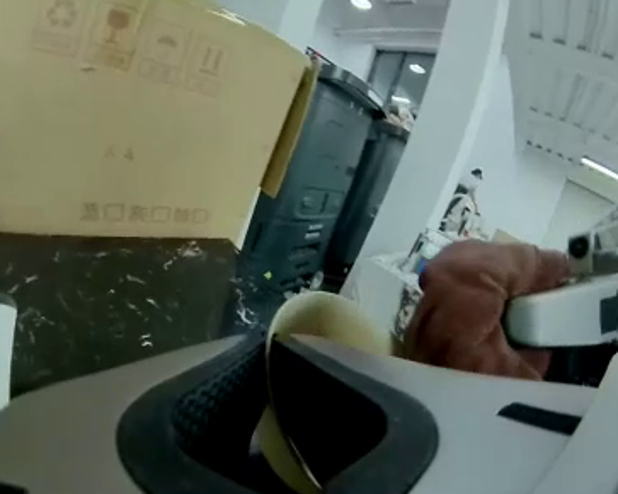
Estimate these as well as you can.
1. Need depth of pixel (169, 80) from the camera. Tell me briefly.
24.2 centimetres.
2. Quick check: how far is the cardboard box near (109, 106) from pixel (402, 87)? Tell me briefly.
Approximately 705.3 centimetres.
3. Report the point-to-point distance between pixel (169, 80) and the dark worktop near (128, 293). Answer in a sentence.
I'd say 25.4 centimetres.
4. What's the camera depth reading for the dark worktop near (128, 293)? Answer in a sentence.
The dark worktop near (128, 293) sits about 22.0 centimetres away.
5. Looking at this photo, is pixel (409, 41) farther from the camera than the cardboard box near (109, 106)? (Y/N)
Y.
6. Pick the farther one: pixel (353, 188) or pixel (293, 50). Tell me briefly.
Pixel (353, 188).
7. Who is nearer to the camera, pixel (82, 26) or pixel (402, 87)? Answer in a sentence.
Pixel (82, 26) is closer to the camera.
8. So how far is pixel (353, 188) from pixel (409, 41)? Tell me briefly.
About 595.1 centimetres apart.
